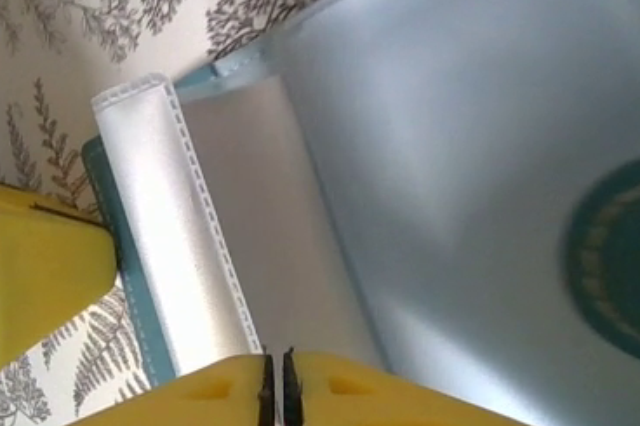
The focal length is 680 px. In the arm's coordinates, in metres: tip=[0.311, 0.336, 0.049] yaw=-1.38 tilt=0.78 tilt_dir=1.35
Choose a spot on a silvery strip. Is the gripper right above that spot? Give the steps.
Silvery strip: at (171, 230)
Spot straight below the gripper: (393, 313)
Offset right in the picture ≈ -0.038 m
Offset up in the picture ≈ 0.011 m
Picture right, in the arm's axes = (cos(yaw), sin(yaw)) = (cos(-1.38), sin(-1.38)) = (0.190, -0.982)
Picture up, in the arm's axes = (-sin(yaw), cos(yaw)) = (0.982, 0.190)
Move = offset right × picture right + offset up × picture up = -0.038 × (0.190, -0.982) + 0.011 × (0.982, 0.190) = (0.004, 0.039) m
Target = tip + move = (0.311, 0.336) + (0.004, 0.039) = (0.315, 0.375) m
Distance to move = √(0.004² + 0.039²) = 0.039 m
Lined up (within 0.02 m)? 0.039 ≥ 0.02, so no
